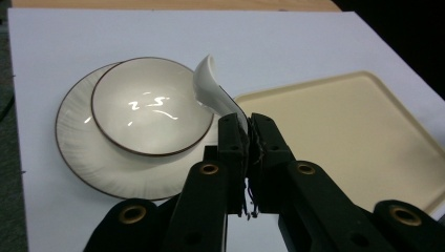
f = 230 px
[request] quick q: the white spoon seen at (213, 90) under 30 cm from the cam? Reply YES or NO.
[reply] YES
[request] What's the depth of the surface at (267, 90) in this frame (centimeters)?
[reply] 36.1 cm.
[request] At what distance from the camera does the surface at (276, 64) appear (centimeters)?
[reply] Somewhere near 42.3 cm.
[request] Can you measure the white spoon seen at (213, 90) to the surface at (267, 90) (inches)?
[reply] Looks like 8.8 in.
